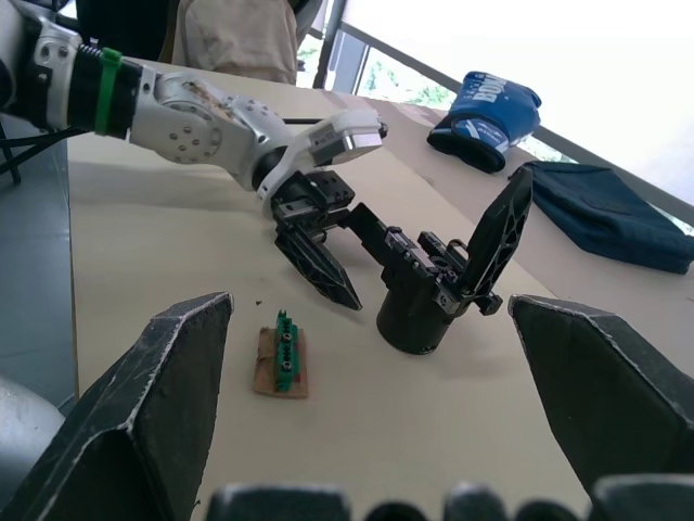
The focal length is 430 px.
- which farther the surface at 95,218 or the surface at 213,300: the surface at 95,218
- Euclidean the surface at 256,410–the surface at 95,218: 20.3 cm
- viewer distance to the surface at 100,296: 25.9 cm
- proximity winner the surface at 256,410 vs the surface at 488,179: the surface at 256,410
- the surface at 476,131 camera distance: 70.8 cm
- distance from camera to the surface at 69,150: 38.4 cm
